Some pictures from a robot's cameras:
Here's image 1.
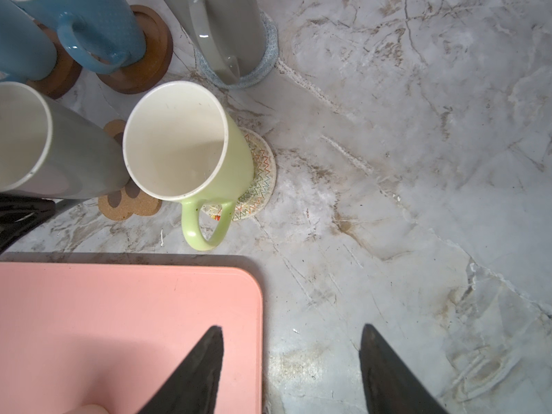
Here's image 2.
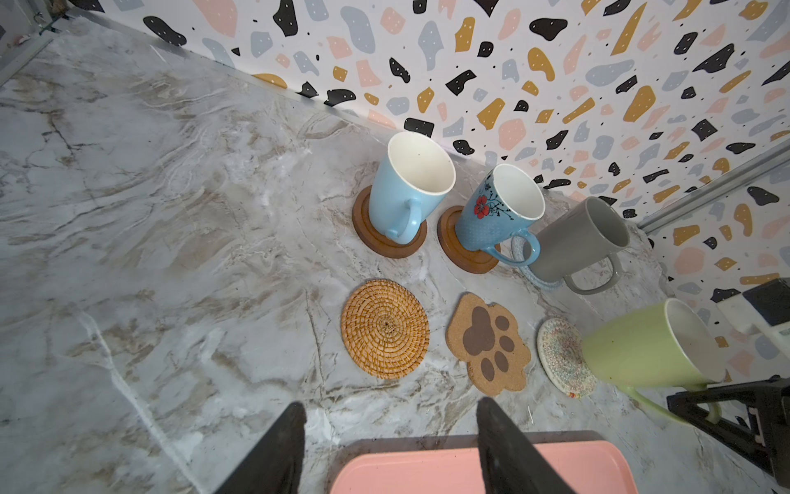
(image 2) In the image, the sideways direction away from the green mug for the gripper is left.
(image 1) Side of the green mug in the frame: left.
